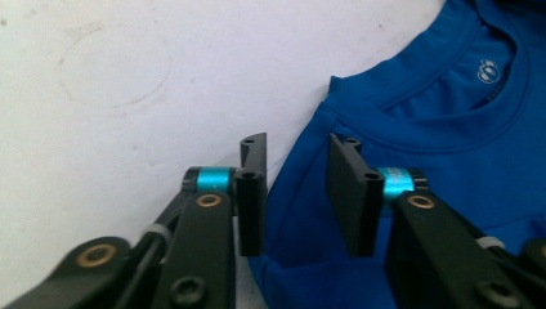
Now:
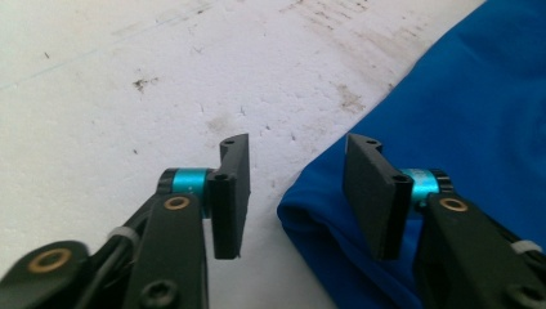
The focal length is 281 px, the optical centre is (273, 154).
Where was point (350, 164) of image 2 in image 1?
on the gripper
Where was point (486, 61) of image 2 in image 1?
out of view
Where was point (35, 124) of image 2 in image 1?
out of view
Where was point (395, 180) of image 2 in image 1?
on the gripper
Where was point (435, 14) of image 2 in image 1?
out of view
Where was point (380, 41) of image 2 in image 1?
out of view
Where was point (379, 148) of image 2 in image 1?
on the gripper
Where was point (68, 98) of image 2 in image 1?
out of view
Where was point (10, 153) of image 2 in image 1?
out of view
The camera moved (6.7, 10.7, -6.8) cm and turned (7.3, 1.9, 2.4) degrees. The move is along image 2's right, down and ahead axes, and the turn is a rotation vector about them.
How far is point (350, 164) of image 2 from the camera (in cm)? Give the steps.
In image 1: it moves with the camera, so can't triangulate
Depth ≈ 10.0 cm
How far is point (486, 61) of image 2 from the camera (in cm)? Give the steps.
In image 1: out of view, so can't triangulate
Depth ≈ 17.6 cm
